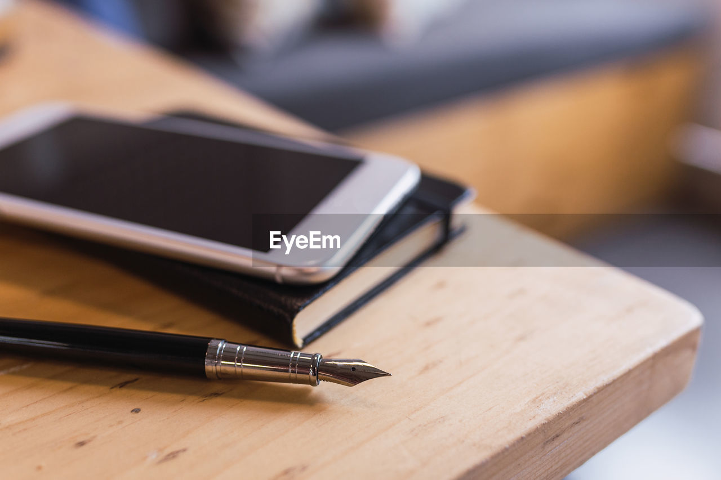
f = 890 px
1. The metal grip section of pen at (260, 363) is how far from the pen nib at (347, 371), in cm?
2.2 cm.
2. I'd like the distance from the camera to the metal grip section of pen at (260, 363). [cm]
22.5 cm.
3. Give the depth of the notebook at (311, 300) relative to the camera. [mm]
238 mm.
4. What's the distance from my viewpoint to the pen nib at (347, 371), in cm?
22.3 cm.
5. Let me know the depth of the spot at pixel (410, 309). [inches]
10.1 in.
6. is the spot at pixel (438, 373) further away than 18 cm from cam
Yes.
